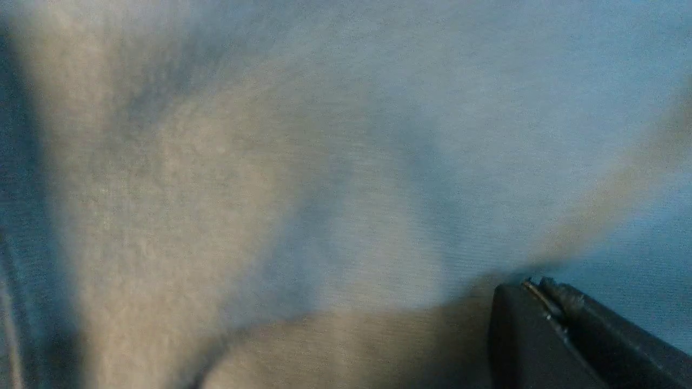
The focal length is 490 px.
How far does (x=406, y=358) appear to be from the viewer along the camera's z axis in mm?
117

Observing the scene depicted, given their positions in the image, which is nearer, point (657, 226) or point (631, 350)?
point (631, 350)

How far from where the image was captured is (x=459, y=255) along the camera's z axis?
11.5 cm

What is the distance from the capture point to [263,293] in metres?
0.110

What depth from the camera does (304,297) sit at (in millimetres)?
112

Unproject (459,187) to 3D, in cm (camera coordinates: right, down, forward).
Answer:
(2.6, -0.3, 11.2)

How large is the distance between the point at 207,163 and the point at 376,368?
0.202 ft

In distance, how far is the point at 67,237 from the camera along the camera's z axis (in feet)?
0.322

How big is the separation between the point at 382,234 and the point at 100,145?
61 millimetres

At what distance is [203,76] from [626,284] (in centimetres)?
11.4

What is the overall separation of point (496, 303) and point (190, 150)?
7.6 cm

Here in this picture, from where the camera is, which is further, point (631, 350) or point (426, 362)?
point (426, 362)

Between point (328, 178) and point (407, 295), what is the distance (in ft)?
0.110

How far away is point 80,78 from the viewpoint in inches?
3.48

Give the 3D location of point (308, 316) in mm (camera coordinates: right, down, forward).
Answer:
(-9, 27, 113)

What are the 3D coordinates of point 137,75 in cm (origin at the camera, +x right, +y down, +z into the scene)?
(-3.9, -2.3, 9.1)

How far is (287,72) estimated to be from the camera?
9.8 centimetres

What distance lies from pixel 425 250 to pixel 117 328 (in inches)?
2.75

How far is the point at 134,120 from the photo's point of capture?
0.094 m

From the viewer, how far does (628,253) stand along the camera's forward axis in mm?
125

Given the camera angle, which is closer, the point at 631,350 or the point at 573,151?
the point at 631,350
